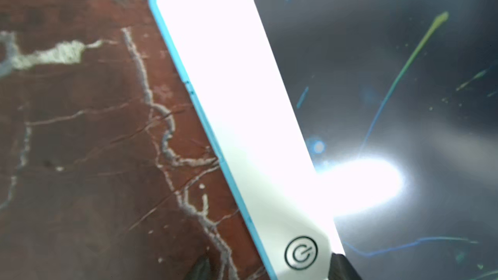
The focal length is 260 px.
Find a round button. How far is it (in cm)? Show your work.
Location: (301, 251)
Endpoints: (301, 236), (301, 270)
Size in pixels = 270 − 236 = 34 px
Actual size ≈ 1.3 cm
Depth = focal length × actual size ÷ size in pixels = 260 × 1.3 ÷ 34 = 9.9 cm
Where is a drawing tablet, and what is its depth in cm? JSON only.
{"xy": [381, 46], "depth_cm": 9.2}
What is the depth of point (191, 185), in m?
0.092
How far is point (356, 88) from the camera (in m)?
0.093
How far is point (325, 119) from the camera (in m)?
0.093
